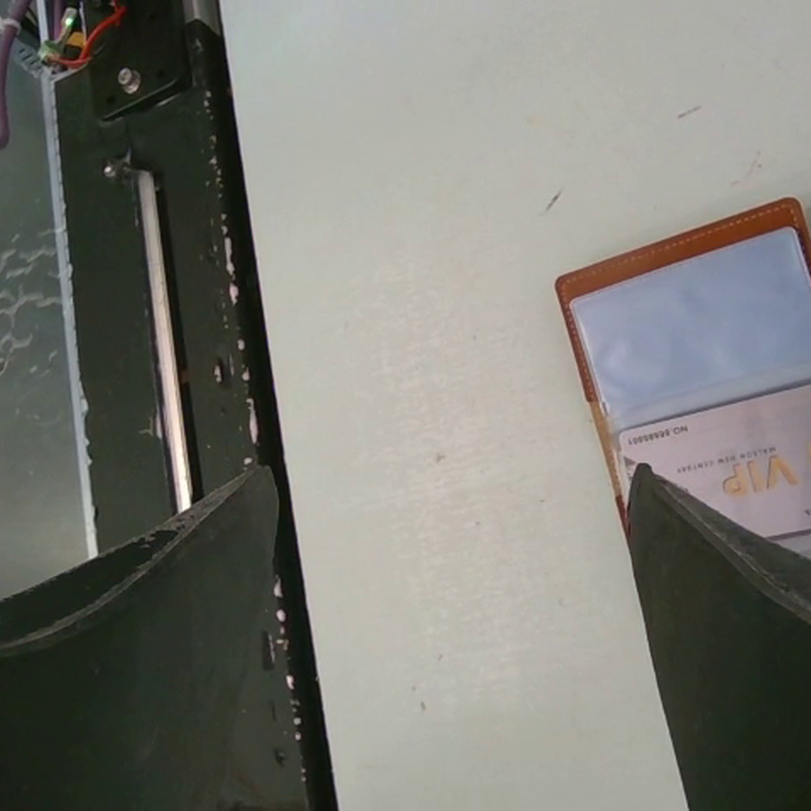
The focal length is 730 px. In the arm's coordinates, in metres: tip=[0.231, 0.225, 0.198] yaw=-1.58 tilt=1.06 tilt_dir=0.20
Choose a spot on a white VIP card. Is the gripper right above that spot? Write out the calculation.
White VIP card: at (757, 455)
Spot straight below the gripper: (603, 493)
Error right in the image ≈ 0.065 m
Error up in the image ≈ 0.015 m
Image right, in the arm's axes = (cos(yaw), sin(yaw)) = (cos(-1.58), sin(-1.58)) = (-0.009, -1.000)
Image up, in the arm's axes = (-sin(yaw), cos(yaw)) = (1.000, -0.009)
Move = error right · image right + error up · image up = 0.065 · (-0.009, -1.000) + 0.015 · (1.000, -0.009) = (0.014, -0.065) m
Target = tip + move = (0.231, 0.225) + (0.014, -0.065) = (0.245, 0.160) m
Distance to move = √(0.014² + (-0.065)²) = 0.066 m
Lined up (within 0.02 m)? 0.066 ≥ 0.02, so no
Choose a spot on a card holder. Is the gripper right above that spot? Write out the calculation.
Card holder: at (702, 328)
Spot straight below the gripper: (603, 493)
Error right in the image ≈ 0.045 m
Error up in the image ≈ 0.066 m
Image right, in the arm's axes = (cos(yaw), sin(yaw)) = (cos(-1.58), sin(-1.58)) = (-0.009, -1.000)
Image up, in the arm's axes = (-sin(yaw), cos(yaw)) = (1.000, -0.009)
Move = error right · image right + error up · image up = 0.045 · (-0.009, -1.000) + 0.066 · (1.000, -0.009) = (0.066, -0.046) m
Target = tip + move = (0.231, 0.225) + (0.066, -0.046) = (0.297, 0.179) m
Distance to move = √(0.066² + (-0.046)²) = 0.080 m
Lined up (within 0.02 m)? 0.080 ≥ 0.02, so no
